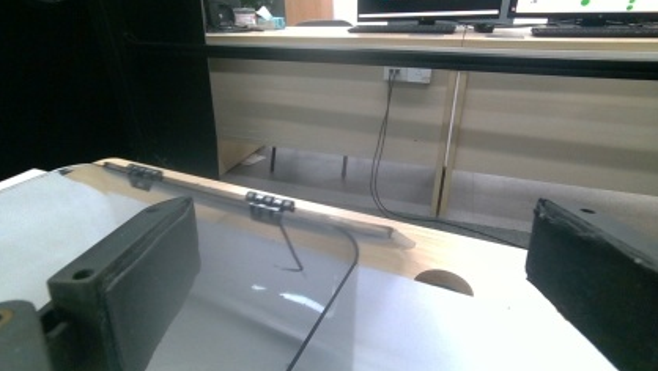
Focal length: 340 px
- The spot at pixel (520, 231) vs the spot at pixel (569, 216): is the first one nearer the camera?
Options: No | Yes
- No
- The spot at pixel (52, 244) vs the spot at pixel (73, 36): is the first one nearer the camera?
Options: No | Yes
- Yes
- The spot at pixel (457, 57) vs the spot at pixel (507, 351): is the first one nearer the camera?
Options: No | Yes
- No
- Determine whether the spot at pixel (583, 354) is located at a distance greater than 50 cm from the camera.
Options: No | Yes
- No
